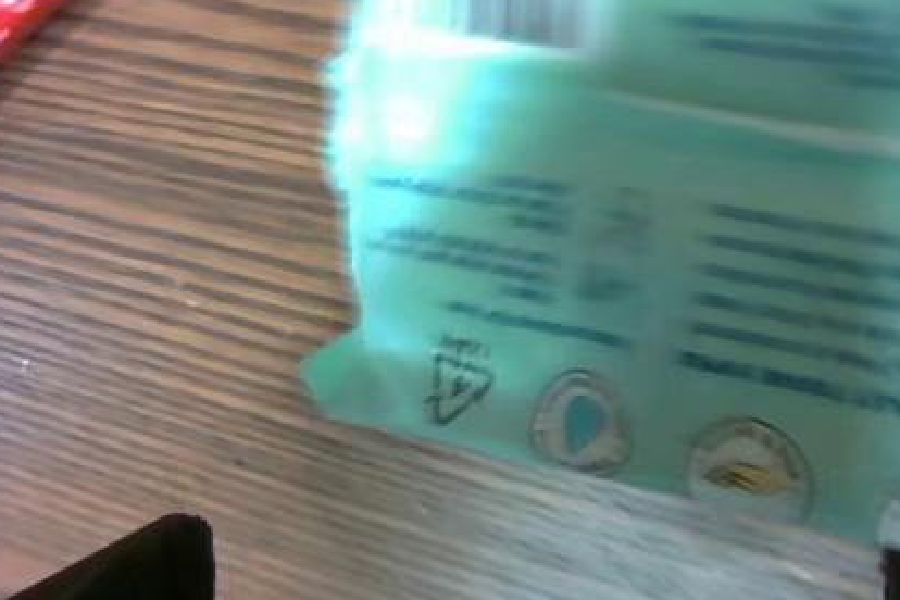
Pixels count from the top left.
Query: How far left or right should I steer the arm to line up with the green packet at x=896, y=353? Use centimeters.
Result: right: 3.4
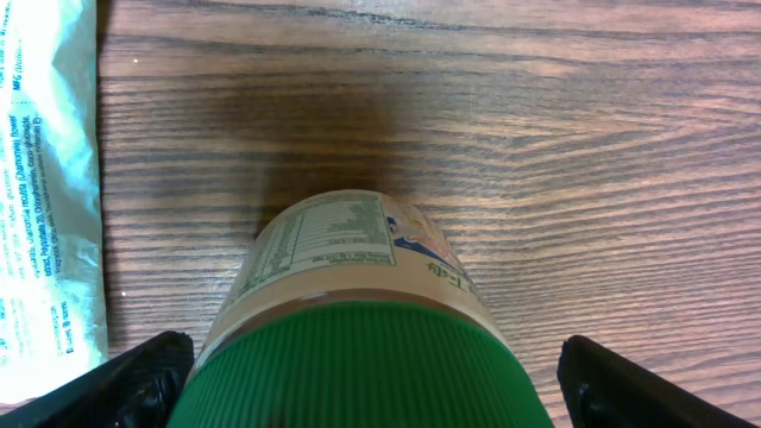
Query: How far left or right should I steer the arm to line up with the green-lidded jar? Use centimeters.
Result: left: 0.3
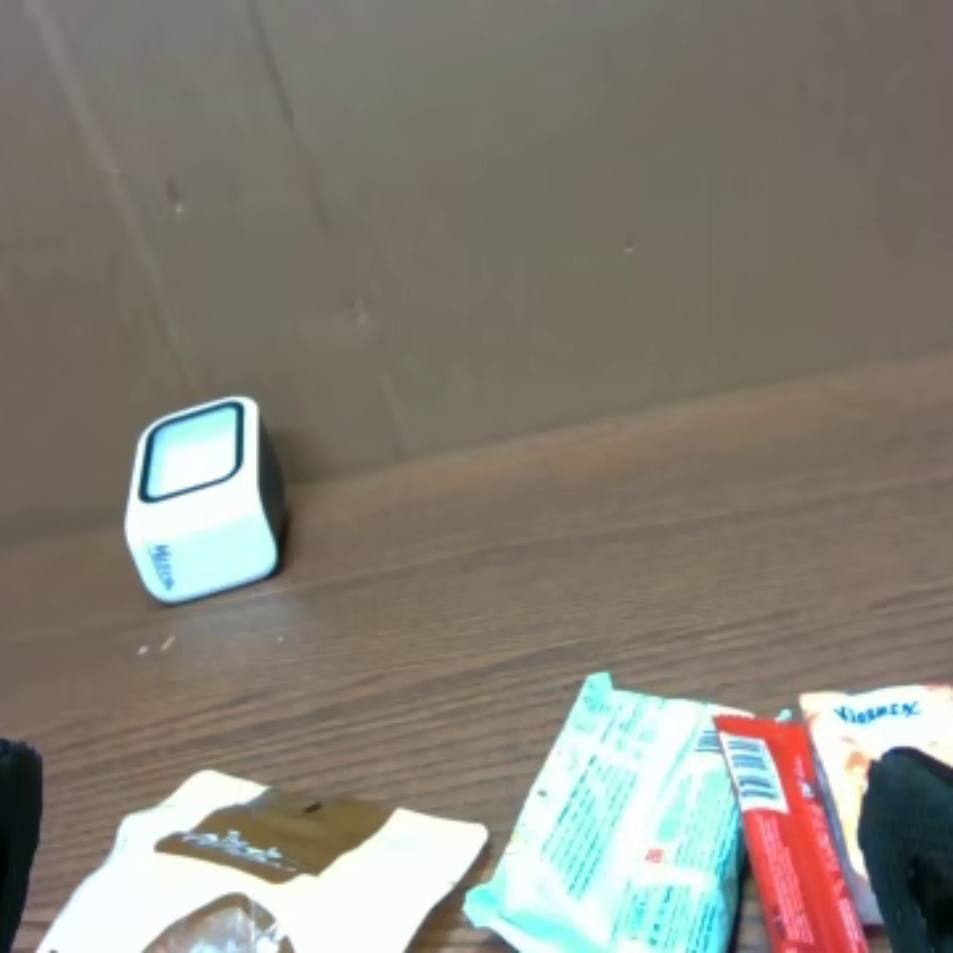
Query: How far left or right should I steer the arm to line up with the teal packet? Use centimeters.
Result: right: 5.0
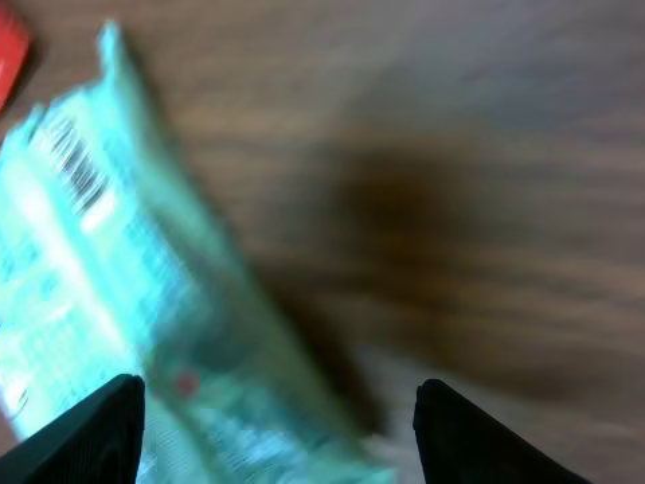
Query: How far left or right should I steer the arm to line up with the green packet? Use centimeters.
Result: left: 4.3
